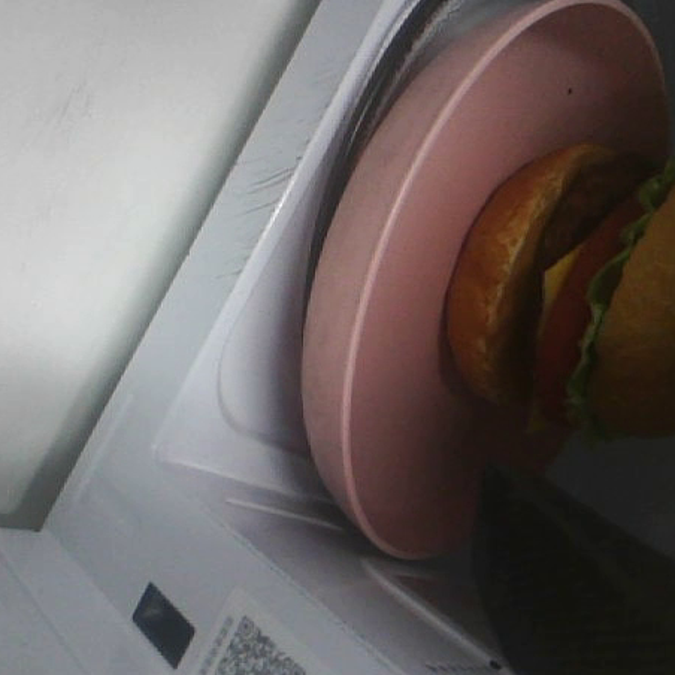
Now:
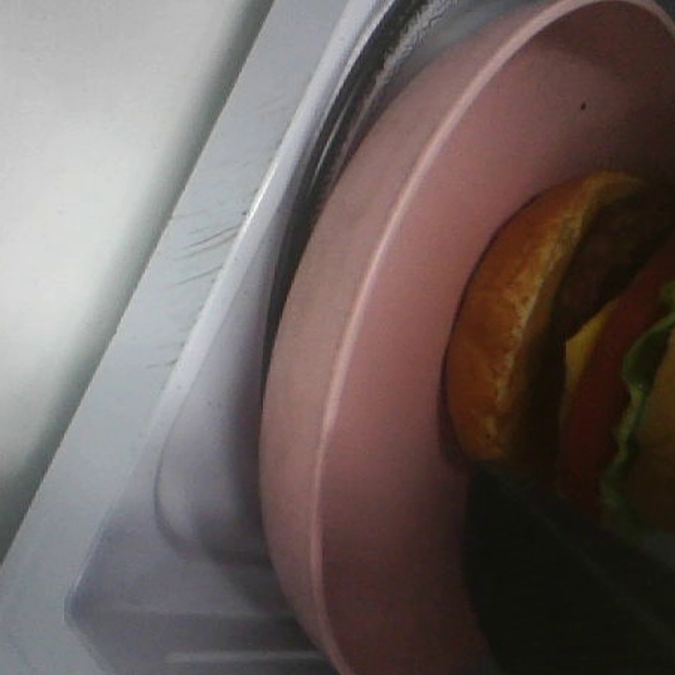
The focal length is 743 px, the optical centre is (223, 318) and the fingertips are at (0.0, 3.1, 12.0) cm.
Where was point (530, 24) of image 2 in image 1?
[526, 18]
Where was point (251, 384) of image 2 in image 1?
[293, 301]
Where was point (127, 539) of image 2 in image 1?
[196, 412]
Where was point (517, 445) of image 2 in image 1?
[502, 362]
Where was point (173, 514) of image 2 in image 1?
[231, 398]
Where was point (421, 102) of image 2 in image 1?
[439, 75]
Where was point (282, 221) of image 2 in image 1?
[326, 168]
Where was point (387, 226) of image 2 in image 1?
[410, 169]
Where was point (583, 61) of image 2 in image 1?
[570, 54]
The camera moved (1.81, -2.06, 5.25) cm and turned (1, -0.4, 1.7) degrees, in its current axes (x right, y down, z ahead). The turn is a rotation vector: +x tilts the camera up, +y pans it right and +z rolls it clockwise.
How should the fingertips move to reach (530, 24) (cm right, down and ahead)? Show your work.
In image 1: (526, 18)
Lens distortion: small, but the shift is too small to rely on once the turn is undone
Depth ≈ 15.8 cm
Right of the camera = (x − centre x) × depth / focal length = (530 − 223) × 15.8 / 743 = 6.5 cm
Down from the camera = (y − centre y) × depth / focal length = (24 − 318) × 15.8 / 743 = -6.3 cm
From the fingertips = (right, down, depth) − fingertips = (6.5, -6.3, 15.8) − (0.0, 3.1, 12.0) = (6.5, -9.4, 3.8) cm
Is that point where the fingertips would close? no
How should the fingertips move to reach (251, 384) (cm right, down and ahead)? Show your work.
In image 1: (293, 301)
Lens distortion: small
Corrected for the turn = (293, 301) rotated by (-1, 0.4, -1.7) degrees = (298, 312)
Parallax in y = 312 − 384 = -72 px
Pixels from centre = 312 − 318 = -6 px
Depth = (focal length × move down − pixels from centre × move ahead) / parallax = (743 × (-2.06) − (-6) × 5.25) / (-72) = (-1530.58 − (-31.5)) / (-72) = -1499.08 / (-72) = 20.8 cm
Right of the camera = (x − centre x) × depth / focal length = (251 − 223) × 20.8 / 743 = 0.8 cm
Down from the camera = (y − centre y) × depth / focal length = (384 − 318) × 20.8 / 743 = 1.8 cm
From the fingertips = (right, down, depth) − fingertips = (0.8, 1.8, 20.8) − (0.0, 3.1, 12.0) = (0.8, -1.3, 8.8) cm
Is that point where the fingertips would close? no
